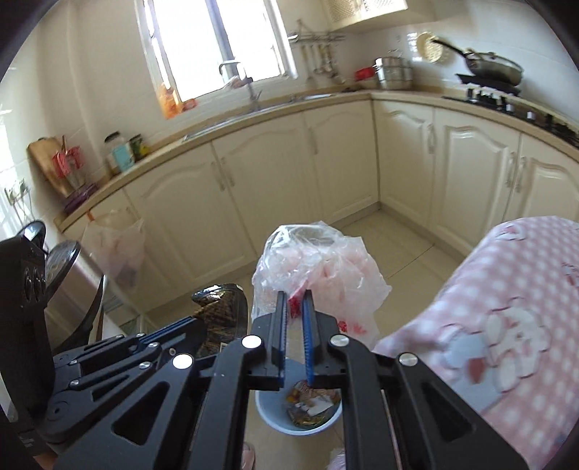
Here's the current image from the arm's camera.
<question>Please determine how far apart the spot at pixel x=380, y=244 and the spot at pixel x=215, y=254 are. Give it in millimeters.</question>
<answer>883 mm.</answer>
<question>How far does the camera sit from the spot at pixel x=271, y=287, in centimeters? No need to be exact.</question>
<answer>13 cm.</answer>
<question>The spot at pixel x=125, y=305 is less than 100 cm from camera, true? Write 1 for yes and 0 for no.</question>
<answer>1</answer>
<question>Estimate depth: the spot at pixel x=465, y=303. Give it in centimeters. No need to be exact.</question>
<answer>14 cm.</answer>
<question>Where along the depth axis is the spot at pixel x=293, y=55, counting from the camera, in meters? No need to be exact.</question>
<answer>1.15 m.</answer>
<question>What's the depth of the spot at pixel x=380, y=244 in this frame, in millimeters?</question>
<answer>1180 mm.</answer>
